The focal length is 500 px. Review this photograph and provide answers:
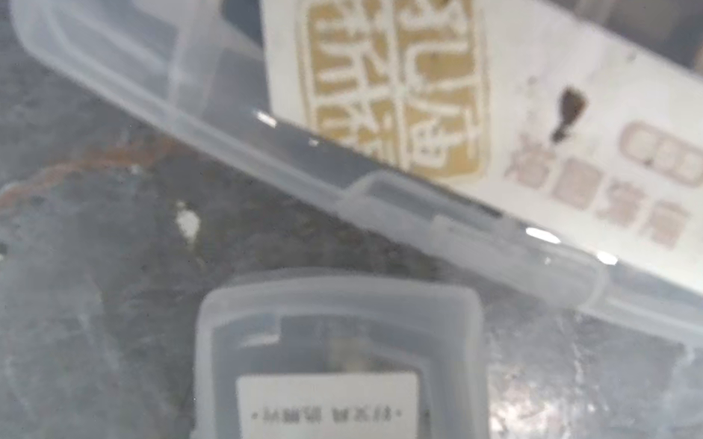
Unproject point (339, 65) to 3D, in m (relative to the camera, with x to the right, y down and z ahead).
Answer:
(-0.001, -0.016, 0.058)

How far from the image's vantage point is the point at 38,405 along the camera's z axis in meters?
0.084

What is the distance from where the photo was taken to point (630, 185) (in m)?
0.062

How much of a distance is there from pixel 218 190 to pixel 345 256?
22mm

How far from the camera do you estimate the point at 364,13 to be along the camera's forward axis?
58 mm

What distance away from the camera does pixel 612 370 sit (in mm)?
88

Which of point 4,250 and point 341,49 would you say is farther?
point 4,250

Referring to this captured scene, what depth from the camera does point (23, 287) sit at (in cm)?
8.0

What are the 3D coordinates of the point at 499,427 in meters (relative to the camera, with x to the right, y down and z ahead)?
(0.027, 0.036, 0.089)

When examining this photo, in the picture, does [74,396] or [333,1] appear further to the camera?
[74,396]

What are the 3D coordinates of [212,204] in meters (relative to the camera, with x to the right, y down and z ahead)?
(-0.022, -0.002, 0.079)

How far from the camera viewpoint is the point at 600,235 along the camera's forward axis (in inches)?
2.47

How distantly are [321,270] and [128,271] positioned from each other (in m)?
0.031

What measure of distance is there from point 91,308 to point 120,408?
17 millimetres

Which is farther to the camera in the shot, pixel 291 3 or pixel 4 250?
pixel 4 250

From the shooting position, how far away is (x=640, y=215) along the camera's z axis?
0.062 m

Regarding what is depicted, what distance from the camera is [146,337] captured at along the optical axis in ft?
0.271

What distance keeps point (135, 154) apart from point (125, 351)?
31 mm

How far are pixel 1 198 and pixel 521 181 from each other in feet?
0.248

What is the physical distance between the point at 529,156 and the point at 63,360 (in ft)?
0.258

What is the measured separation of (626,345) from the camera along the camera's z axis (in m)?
0.087
